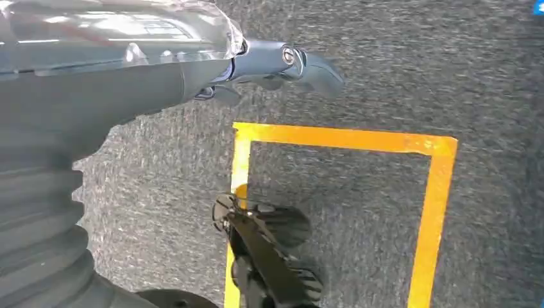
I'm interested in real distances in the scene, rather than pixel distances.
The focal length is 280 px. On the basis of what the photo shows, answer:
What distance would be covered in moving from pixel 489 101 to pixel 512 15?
7.3cm

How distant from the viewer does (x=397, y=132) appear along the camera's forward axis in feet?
0.853

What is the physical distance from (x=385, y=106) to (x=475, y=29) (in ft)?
0.324

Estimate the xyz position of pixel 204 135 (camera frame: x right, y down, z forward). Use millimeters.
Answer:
(-80, -25, 297)

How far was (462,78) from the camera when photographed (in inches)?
9.67

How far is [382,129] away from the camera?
0.860ft

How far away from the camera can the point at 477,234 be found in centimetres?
25.0

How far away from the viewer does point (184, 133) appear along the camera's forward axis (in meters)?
0.302

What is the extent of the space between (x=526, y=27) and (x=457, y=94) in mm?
74

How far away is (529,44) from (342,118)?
16.6 centimetres

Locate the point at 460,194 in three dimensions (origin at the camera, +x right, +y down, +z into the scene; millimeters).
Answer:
(167, 33, 251)

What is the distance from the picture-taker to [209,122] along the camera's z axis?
294mm

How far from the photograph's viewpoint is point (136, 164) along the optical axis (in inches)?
12.47

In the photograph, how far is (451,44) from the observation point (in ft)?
0.805

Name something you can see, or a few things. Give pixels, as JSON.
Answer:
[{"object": "yellow floor marking", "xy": [340, 137]}]
